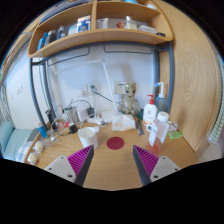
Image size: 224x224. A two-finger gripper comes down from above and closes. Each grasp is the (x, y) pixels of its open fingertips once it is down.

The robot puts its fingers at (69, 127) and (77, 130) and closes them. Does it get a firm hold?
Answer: Yes

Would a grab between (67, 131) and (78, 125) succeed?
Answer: Yes

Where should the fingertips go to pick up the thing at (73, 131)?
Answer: [[67, 132], [78, 125]]

